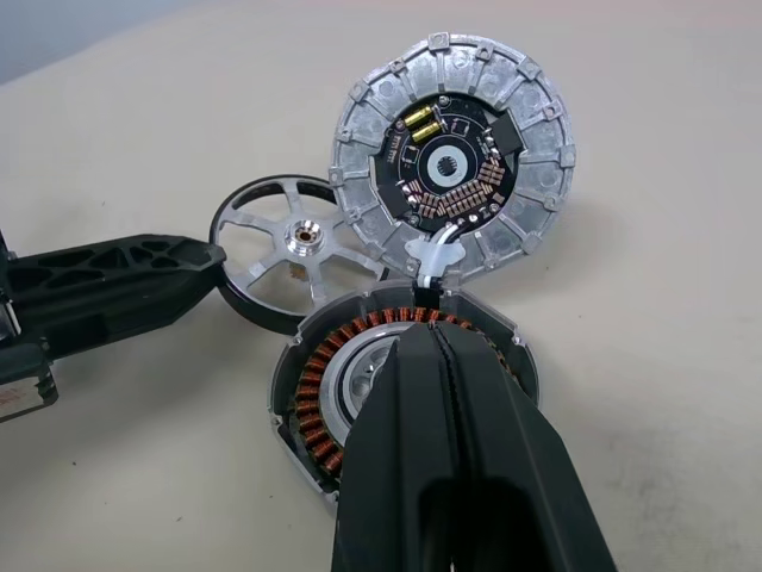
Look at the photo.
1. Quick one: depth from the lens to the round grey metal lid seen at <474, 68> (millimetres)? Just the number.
167
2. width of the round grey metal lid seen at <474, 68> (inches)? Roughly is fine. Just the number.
3
